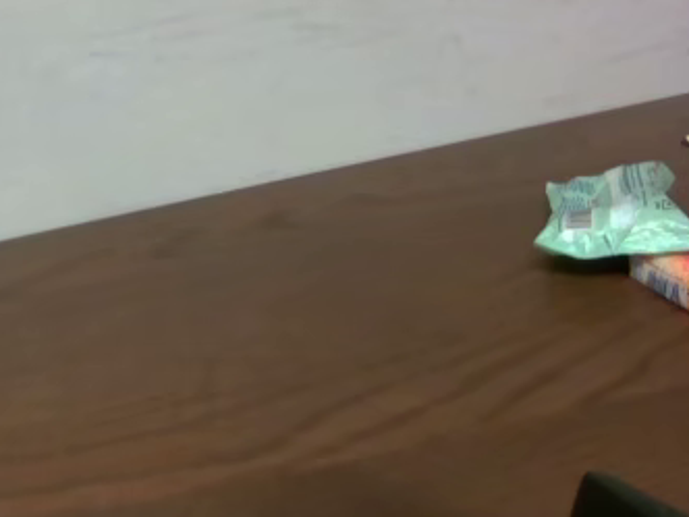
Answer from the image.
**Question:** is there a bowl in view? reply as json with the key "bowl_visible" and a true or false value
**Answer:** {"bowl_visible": false}

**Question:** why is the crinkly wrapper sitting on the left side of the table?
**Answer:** it's actually on the right side, not the left.

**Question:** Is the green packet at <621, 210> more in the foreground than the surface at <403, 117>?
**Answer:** yes

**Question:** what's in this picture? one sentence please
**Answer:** a brown wood-grain surface against a pale wall, with a crinkly mint green packet resting by a partly visible orange and white item on the right, and a dark shape poking in at the bottom right corner.

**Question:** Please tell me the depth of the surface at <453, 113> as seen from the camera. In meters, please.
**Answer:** 0.650 meters

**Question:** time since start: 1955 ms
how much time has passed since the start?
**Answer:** 1955 ms have passed since the start.

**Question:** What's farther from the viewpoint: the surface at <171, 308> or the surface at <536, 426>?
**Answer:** the surface at <171, 308>

